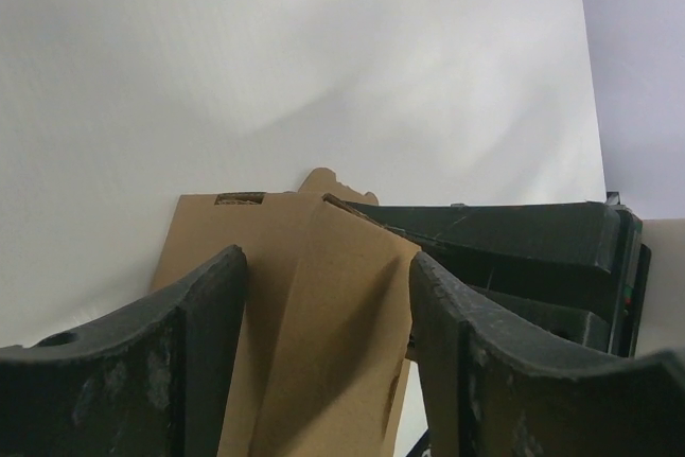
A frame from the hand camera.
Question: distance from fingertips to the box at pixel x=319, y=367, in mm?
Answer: 35 millimeters

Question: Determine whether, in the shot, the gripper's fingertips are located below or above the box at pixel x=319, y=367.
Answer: above

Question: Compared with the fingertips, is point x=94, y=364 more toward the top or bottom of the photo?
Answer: bottom

